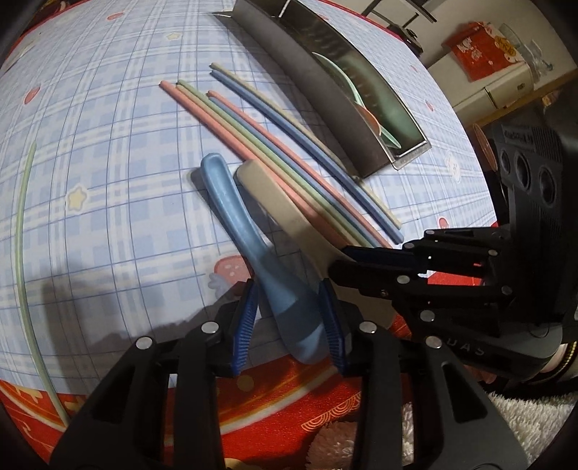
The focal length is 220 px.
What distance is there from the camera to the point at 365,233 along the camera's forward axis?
0.17 m

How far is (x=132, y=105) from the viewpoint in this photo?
4.56 inches

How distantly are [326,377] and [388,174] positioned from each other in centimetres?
19.2

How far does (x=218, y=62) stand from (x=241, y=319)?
8.23 inches

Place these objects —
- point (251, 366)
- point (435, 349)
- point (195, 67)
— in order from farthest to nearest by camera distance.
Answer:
point (195, 67) → point (251, 366) → point (435, 349)

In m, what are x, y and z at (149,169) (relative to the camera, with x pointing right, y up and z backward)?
(-0.088, 0.040, -0.116)

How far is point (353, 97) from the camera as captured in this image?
18.7cm

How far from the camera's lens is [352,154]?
0.18 meters

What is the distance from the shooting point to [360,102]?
0.19m

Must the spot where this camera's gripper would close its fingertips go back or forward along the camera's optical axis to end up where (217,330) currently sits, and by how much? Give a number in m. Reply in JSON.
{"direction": "back", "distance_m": 0.055}

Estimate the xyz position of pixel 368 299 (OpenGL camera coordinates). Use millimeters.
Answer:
(51, -43, -131)

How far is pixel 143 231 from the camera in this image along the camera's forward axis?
0.358 feet

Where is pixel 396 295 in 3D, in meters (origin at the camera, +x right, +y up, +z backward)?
(0.056, -0.033, -0.104)

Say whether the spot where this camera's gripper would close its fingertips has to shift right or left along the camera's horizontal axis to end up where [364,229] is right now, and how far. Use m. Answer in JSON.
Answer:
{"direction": "right", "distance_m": 0.059}

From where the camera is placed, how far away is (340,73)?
0.607 ft

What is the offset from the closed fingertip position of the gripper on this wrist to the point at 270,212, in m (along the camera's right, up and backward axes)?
(-0.011, 0.047, -0.002)

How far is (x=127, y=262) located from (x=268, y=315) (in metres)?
0.09

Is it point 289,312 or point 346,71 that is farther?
point 346,71

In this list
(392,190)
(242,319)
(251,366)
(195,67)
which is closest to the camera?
(242,319)

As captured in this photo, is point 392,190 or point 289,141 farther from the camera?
point 392,190

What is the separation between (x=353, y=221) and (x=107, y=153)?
0.606ft

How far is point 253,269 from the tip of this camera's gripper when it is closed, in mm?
24

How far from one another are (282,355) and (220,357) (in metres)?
0.07

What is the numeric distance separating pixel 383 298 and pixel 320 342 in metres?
0.05

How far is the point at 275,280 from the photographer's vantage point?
126mm

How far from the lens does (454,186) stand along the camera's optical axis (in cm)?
28.0

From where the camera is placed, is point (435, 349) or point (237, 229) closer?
point (435, 349)
